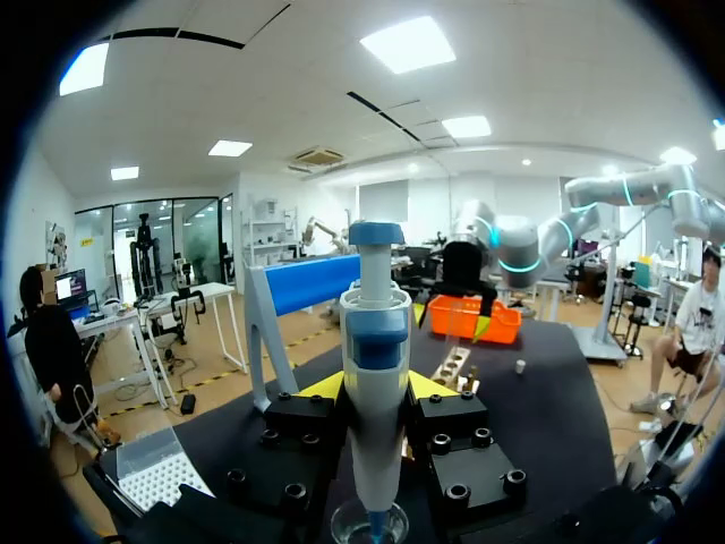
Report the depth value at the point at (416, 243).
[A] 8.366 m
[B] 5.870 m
[B]
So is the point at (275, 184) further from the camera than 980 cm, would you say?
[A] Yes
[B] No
[B]
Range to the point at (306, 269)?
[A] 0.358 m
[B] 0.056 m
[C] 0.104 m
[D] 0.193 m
[A]
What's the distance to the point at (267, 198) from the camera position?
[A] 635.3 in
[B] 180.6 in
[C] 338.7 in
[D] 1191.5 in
[B]
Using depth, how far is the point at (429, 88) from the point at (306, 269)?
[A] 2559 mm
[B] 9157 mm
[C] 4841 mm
[A]
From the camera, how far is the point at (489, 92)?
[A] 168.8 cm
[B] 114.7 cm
[A]
